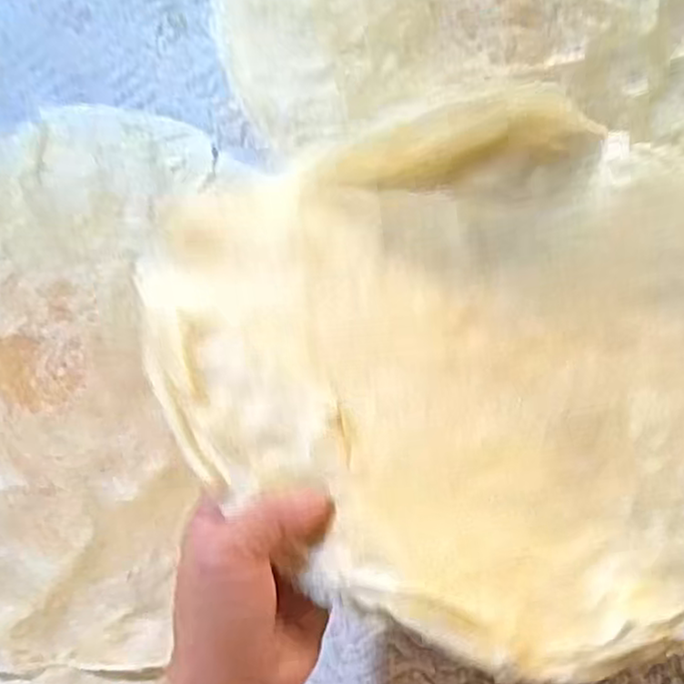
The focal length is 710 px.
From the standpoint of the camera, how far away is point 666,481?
0.373 meters

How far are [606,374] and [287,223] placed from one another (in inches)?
8.27

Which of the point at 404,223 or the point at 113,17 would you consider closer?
the point at 404,223

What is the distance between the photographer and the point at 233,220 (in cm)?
44.5

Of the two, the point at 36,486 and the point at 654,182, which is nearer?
the point at 654,182

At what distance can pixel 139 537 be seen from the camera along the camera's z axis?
480 millimetres

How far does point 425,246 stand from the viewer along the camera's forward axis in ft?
1.545

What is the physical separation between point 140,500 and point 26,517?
0.246ft

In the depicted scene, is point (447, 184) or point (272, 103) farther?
point (272, 103)

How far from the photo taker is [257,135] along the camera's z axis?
1.772 feet

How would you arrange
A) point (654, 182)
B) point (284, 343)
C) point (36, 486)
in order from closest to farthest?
point (284, 343) → point (654, 182) → point (36, 486)

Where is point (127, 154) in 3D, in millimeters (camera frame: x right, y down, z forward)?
(-137, -117, 551)

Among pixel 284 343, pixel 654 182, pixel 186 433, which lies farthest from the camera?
pixel 654 182

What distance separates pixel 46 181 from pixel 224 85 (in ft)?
0.446

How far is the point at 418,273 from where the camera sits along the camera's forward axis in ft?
1.493

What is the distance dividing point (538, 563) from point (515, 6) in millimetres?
387

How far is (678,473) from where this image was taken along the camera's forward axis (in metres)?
0.374

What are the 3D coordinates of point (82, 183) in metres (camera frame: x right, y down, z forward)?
(-0.167, -0.096, 0.549)

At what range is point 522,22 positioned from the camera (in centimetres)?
52.9

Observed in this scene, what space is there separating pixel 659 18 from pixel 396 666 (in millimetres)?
471

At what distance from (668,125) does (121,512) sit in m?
0.446

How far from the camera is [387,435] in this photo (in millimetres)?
365

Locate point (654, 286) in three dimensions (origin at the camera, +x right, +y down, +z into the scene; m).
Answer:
(0.197, -0.034, 0.436)
